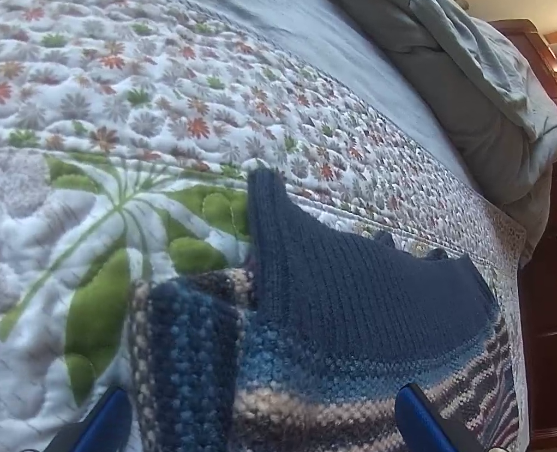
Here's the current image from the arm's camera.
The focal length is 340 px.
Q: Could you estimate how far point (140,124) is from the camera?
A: Approx. 0.139 m
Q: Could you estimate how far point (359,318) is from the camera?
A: Approx. 0.146 m
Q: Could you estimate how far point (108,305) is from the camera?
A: Approx. 0.098 m
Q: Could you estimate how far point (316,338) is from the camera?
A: Approx. 0.115 m
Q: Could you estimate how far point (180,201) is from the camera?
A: Approx. 0.137 m
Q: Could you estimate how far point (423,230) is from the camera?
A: Approx. 0.338 m
